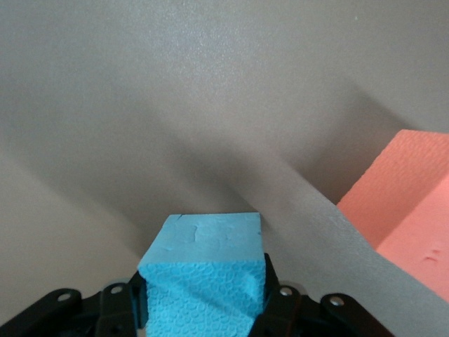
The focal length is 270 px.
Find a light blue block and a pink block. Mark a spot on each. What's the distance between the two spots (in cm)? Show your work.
Light blue block: at (201, 267), depth ≈ 12.0 cm
Pink block: at (396, 205), depth ≈ 11.9 cm
Difference across the image ≈ 9.1 cm
Depth difference = 12.0 - 11.9 = 0.1 cm
Distance = √(difference across the image² + depth difference²) = √(9.1² + 0.1²) = 9.1 cm
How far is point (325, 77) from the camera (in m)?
0.155
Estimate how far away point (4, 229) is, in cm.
19.7
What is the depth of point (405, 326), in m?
0.184
